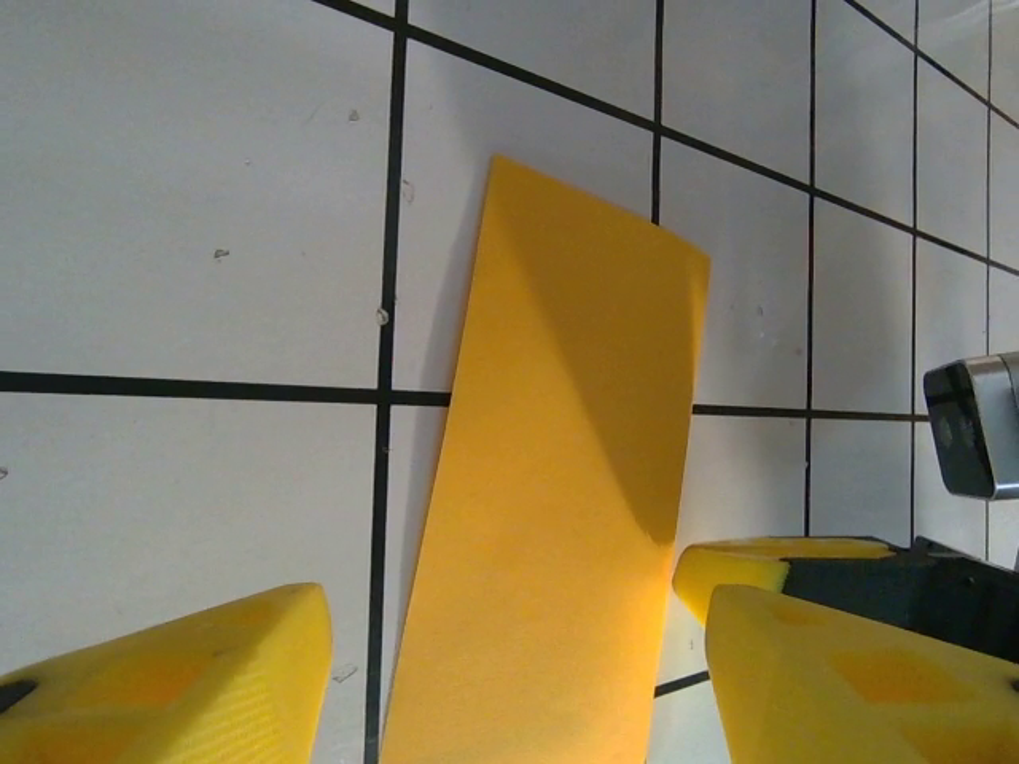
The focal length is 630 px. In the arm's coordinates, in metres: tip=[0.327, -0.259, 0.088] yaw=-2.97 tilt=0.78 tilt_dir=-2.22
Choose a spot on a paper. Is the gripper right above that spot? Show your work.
Paper: pixel (558, 479)
Spot straight below the gripper: (329, 533)
Offset right in the image ≈ 0.073 m
Offset up in the image ≈ 0.009 m
Image right, in the arm's axes = (cos(yaw), sin(yaw)) = (cos(-2.97), sin(-2.97)) = (-0.985, -0.171)
Image up, in the arm's axes = (-sin(yaw), cos(yaw)) = (0.171, -0.985)
Move = offset right × image right + offset up × image up = 0.073 × (-0.985, -0.171) + 0.009 × (0.171, -0.985) = (-0.070, -0.021) m
New position = tip + move = (0.327, -0.259) + (-0.070, -0.021) = (0.257, -0.280) m
Length of the move = √((-0.070)² + (-0.021)²) = 0.073 m
Lined up (within 0.02 m)? 0.073 ≥ 0.02, so no
